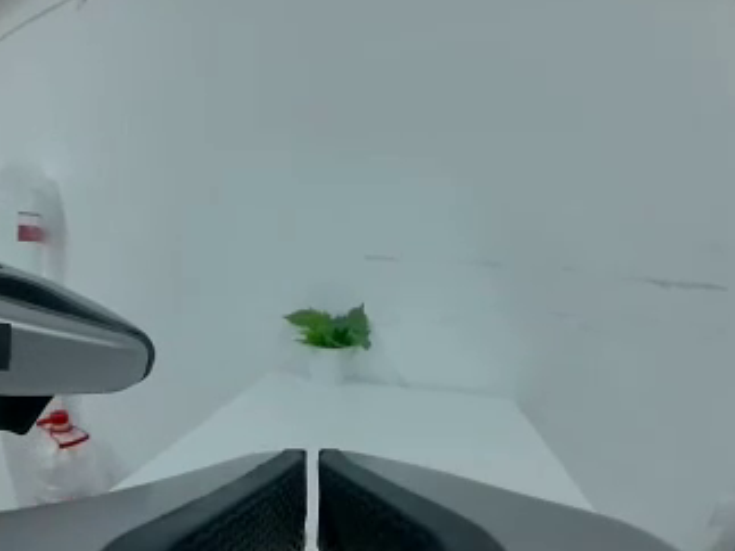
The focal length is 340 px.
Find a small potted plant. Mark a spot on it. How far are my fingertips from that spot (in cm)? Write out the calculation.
Where the fingertips would meet: at (304, 442), depth: about 10.7 cm
Small potted plant: at (331, 335), depth: about 75.8 cm
Ahead = object depth - fingertip depth = 75.8 - 10.7 = 65.1 cm
Right of the fingertips: about 1.8 cm
Down from the fingertips: about 7.2 cm
Straight-line distance = sqrt(ahead^2 + right^2 + down^2) = sqrt(65.1^2 + 1.8^2 + 7.2^2) = 65.5 cm
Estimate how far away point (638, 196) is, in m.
0.634
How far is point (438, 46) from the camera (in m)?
0.734
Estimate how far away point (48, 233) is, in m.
1.045
